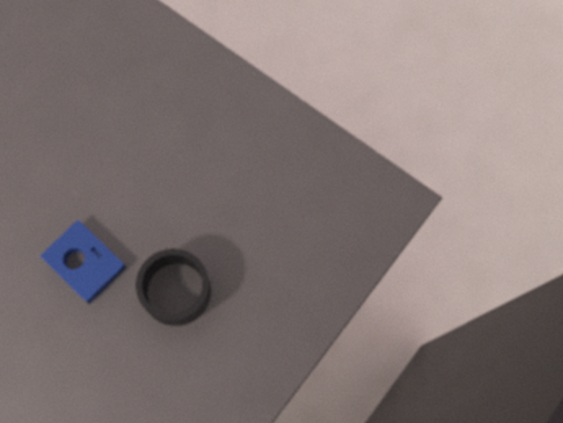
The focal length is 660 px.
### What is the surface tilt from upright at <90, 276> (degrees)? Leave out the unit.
90

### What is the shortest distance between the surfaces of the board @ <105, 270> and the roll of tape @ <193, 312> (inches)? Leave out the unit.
1.1

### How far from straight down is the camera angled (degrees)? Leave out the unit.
19

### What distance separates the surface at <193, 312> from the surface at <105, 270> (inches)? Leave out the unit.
5.4

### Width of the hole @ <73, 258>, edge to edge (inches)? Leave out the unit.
1.1

